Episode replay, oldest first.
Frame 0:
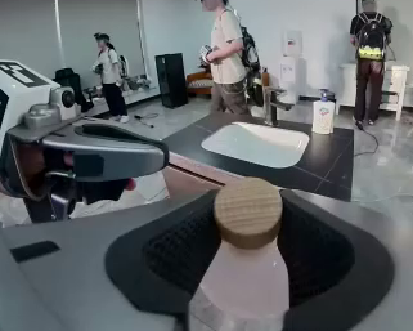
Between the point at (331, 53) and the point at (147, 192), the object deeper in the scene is the point at (331, 53).
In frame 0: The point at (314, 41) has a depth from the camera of two hundred forty-three centimetres.
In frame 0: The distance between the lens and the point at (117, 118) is three hundred fifty-four centimetres.
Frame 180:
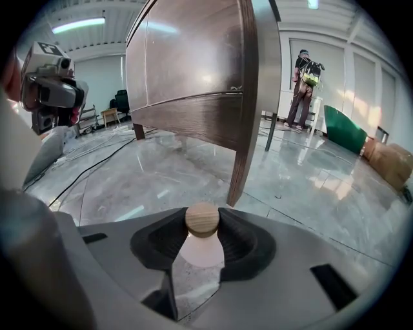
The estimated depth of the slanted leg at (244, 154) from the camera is fourteen centimetres.
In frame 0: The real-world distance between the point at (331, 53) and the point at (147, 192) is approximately three hundred twenty-nine centimetres.
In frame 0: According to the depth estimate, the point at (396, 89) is one hundred seventy-two centimetres from the camera.
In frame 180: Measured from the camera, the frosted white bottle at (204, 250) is fourteen centimetres away.
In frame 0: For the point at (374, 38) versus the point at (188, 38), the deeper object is the point at (188, 38).
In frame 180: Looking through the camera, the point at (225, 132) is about fifteen centimetres away.
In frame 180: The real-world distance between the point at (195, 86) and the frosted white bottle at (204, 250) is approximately thirty centimetres.
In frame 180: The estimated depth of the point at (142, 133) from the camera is sixty-three centimetres.
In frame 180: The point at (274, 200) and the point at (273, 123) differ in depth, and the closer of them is the point at (274, 200).
